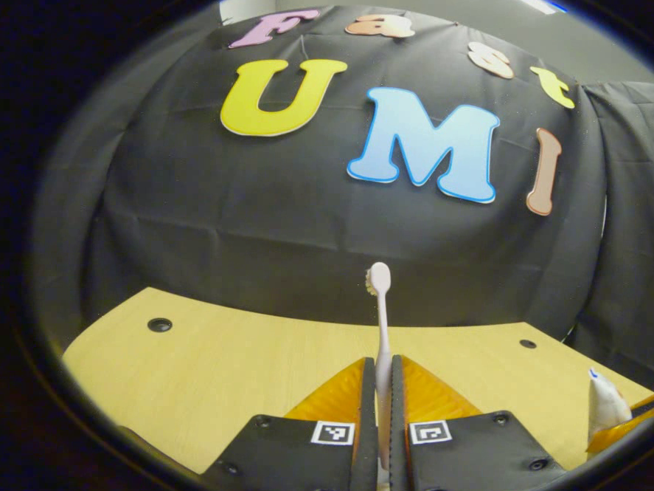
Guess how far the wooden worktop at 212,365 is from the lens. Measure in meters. 0.298 meters
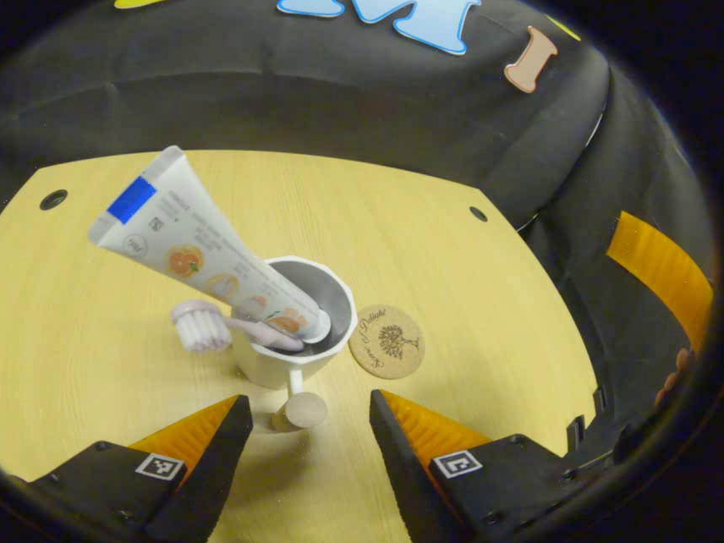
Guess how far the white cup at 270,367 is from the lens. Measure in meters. 0.152 meters
